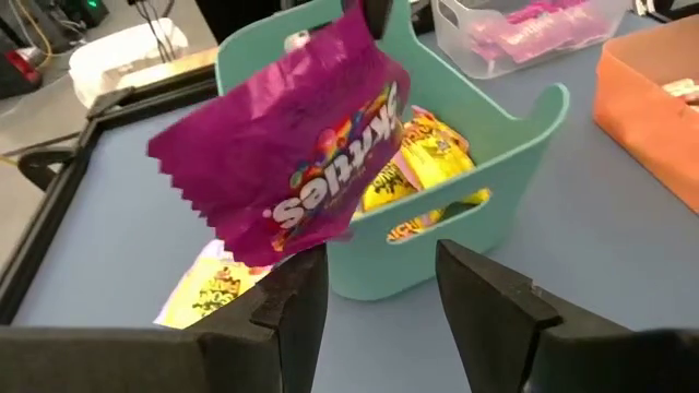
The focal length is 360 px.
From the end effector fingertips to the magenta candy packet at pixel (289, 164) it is 1.8 inches.
